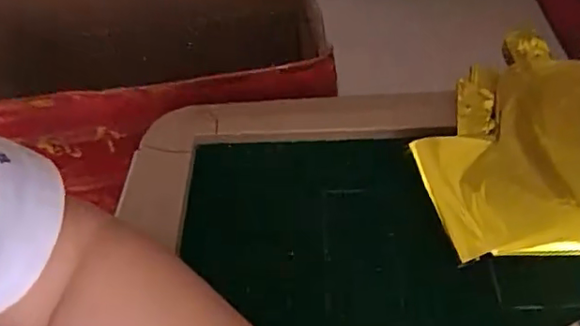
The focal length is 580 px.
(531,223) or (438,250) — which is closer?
(531,223)

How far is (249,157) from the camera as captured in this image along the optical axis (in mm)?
494

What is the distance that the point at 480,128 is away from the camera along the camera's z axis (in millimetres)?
453

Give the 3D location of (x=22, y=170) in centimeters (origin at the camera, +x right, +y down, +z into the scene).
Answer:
(-13.4, 0.3, 29.9)

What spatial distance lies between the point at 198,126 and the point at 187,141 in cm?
1.6

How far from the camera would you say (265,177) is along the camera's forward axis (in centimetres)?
49.4

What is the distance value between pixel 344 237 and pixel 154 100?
0.738ft

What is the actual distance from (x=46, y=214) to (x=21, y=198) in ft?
0.052

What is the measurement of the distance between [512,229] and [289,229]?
0.645ft

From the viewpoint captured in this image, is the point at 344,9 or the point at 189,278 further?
the point at 344,9

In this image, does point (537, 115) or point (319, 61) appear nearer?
point (537, 115)

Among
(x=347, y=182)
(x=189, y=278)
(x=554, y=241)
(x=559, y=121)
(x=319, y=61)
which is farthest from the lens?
(x=319, y=61)

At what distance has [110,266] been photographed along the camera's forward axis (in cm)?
33.4

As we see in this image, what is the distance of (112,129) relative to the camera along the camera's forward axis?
59.1 centimetres

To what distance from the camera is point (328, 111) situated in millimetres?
495

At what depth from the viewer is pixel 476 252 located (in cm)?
38.3

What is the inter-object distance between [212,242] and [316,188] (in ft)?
0.374

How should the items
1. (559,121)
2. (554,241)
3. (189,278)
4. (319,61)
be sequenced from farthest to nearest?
(319,61) > (559,121) > (554,241) > (189,278)

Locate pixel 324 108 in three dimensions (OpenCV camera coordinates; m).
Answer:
(0.030, -0.048, 0.504)

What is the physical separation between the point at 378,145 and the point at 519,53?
159 mm

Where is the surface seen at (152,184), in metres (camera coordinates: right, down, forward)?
(-0.122, 0.019, 0.522)

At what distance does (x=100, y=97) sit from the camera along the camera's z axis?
1.810 ft

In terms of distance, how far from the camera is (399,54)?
0.679 meters
